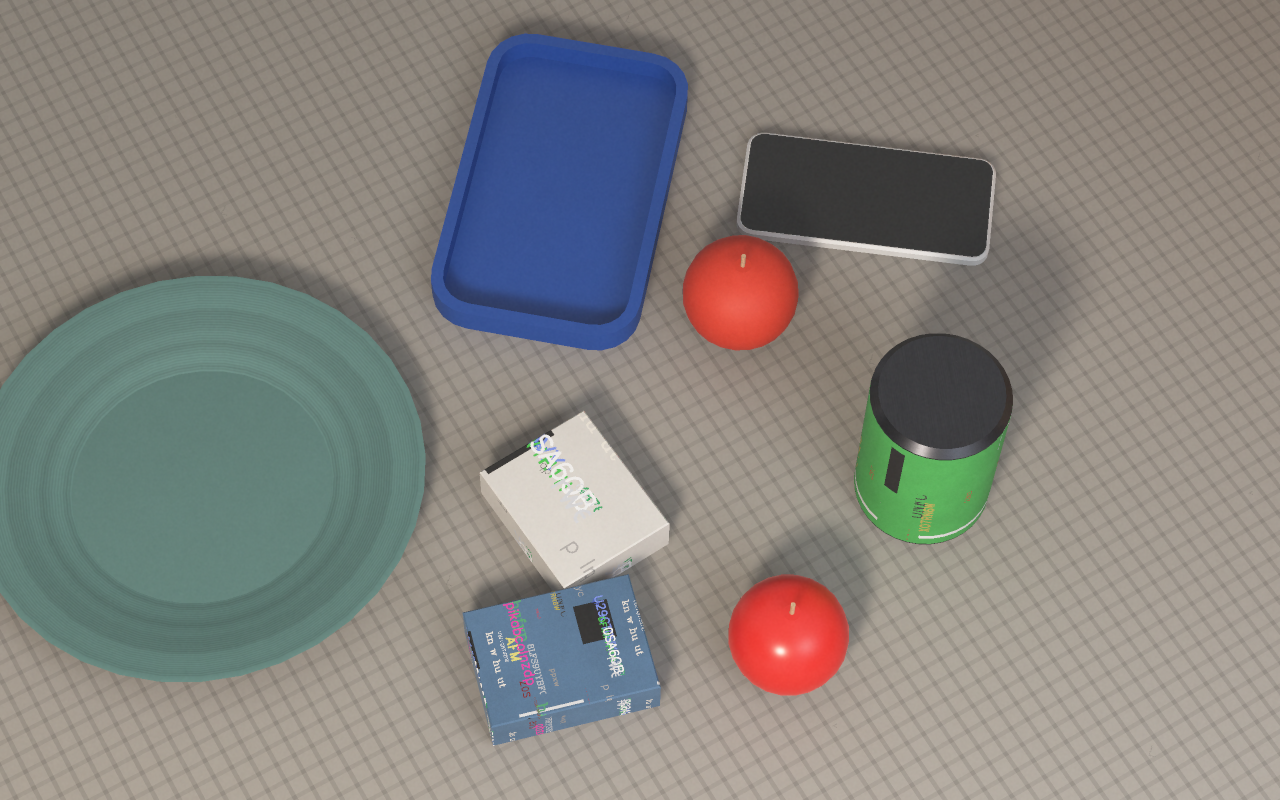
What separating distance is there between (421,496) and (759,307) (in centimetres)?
21.1

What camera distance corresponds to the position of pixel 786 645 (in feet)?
4.659

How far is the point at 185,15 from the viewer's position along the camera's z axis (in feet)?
5.469

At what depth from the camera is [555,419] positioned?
60.68 inches

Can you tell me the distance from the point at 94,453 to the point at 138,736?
0.551ft

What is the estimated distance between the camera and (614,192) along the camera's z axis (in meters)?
1.608

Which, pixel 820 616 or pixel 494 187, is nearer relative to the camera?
pixel 820 616

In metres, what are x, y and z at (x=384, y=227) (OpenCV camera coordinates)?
(-0.147, -0.099, 1.599)

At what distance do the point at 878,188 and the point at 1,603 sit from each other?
54.6 centimetres

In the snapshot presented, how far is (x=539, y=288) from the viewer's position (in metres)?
1.577

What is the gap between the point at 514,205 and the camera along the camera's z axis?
160.3cm

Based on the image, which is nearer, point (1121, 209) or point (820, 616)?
point (820, 616)

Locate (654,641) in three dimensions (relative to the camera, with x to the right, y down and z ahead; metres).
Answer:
(0.008, 0.129, 1.479)

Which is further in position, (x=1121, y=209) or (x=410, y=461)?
(x=1121, y=209)

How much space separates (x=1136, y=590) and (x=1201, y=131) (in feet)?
0.993

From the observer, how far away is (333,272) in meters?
1.584

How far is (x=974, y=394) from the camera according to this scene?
1427mm

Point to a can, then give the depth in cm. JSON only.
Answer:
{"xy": [932, 437], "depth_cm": 141.5}
